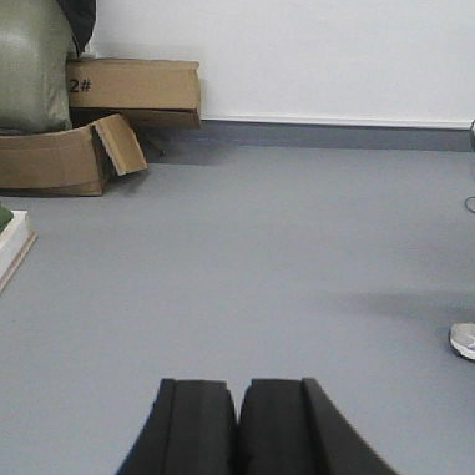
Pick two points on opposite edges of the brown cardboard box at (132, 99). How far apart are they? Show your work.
Real span ≈ 24.1 cm
Edges: (132, 125), (134, 60)
Span in pixels = √((134 − 132)² + (125 − 60)²) = 65 px
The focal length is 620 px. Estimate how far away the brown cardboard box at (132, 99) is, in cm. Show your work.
Distance = focal length × real span ÷ span in pixels = 620 × 24.1 ÷ 65 = 229.9 cm
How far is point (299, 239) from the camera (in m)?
2.009
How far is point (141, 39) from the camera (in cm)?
250.6
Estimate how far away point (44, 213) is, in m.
2.144
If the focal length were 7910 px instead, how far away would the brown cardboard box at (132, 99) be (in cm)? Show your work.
Distance = focal length × real span ÷ span in pixels = 7910 × 24.1 ÷ 65 = 2932.8 cm
